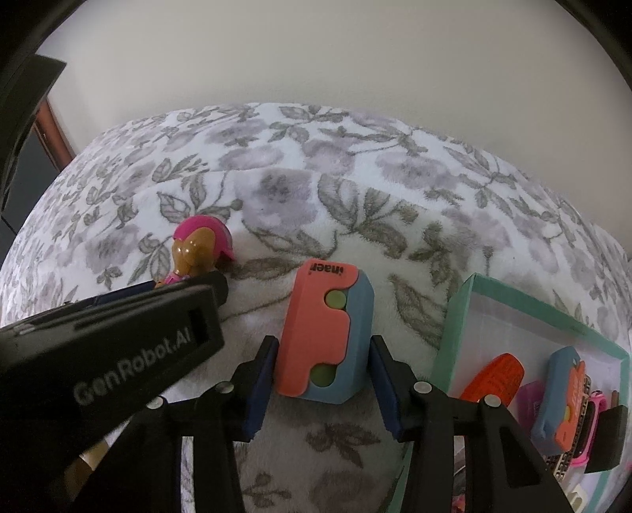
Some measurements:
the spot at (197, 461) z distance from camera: 0.043 meters
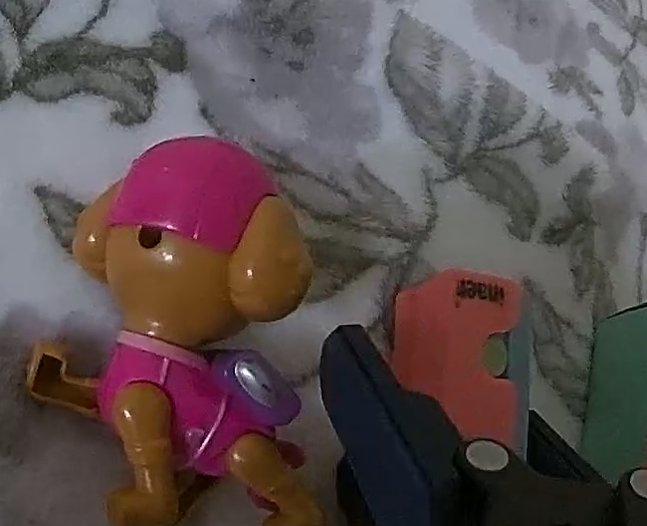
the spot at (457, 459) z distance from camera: 0.085 meters
